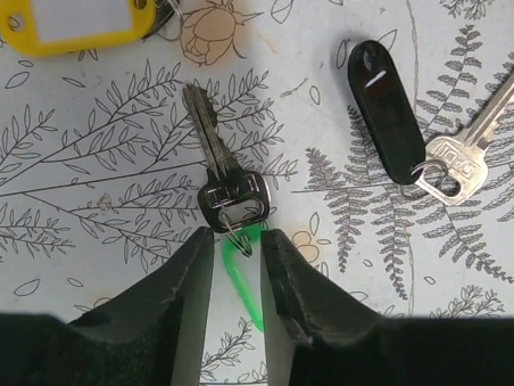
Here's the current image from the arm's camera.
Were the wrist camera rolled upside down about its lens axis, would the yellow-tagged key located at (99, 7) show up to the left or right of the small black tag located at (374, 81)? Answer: Right.
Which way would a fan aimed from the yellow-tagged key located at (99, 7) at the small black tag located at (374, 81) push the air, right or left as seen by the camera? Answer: Right.
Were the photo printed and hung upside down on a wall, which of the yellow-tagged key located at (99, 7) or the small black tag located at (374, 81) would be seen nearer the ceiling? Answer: The small black tag.
